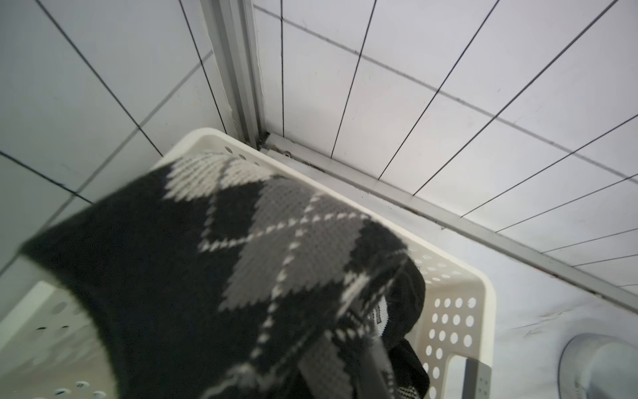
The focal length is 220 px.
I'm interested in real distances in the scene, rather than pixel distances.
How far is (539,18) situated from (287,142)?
27.0 centimetres

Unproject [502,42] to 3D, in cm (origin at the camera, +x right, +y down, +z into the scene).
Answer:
(12.6, -10.8, 16.4)

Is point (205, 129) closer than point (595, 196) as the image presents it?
Yes

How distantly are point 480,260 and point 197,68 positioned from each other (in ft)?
1.265

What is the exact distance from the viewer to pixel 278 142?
32.4 centimetres

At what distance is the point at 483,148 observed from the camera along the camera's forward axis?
0.785ft

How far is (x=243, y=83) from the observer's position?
0.244m

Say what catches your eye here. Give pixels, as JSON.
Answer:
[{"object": "black argyle sock", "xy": [241, 258]}]

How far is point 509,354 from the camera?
25.5 cm

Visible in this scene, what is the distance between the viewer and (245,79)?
0.798 ft

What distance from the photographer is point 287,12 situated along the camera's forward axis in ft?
0.643

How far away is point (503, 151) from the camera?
235mm

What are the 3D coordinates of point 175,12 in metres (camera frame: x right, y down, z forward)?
(-0.120, -0.137, 0.174)

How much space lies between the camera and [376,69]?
209 mm

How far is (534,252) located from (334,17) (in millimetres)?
401

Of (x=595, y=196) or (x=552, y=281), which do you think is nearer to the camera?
(x=595, y=196)

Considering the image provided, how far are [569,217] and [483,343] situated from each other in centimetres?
22.1

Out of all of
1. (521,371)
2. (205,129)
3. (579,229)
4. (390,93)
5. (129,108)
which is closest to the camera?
(129,108)
